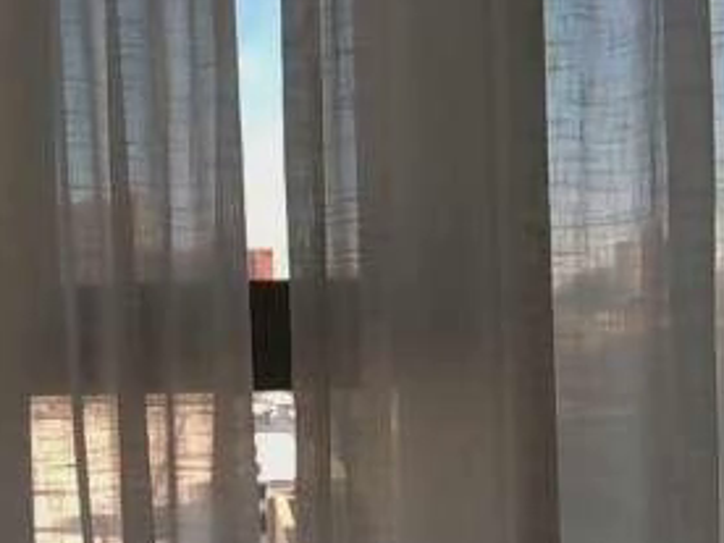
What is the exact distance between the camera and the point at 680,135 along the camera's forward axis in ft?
3.105

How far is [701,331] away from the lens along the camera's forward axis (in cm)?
94.0

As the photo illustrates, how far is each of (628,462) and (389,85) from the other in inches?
15.36

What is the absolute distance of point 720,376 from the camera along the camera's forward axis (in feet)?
3.120

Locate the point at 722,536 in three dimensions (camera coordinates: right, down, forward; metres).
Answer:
(0.317, 0.235, 0.936)

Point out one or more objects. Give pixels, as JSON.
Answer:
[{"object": "black window frame bar", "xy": [274, 334]}]

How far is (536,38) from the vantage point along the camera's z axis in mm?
931

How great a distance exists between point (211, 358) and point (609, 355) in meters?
0.348

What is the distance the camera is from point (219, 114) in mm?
899

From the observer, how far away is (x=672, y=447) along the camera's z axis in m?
0.931

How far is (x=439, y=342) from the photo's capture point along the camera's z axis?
91.4 centimetres

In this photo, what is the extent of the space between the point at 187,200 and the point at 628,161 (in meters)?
0.383

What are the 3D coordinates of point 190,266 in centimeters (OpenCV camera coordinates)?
(-14.9, -0.4, 89.1)

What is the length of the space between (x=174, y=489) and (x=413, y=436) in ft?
0.697

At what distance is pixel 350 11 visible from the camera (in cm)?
92.5
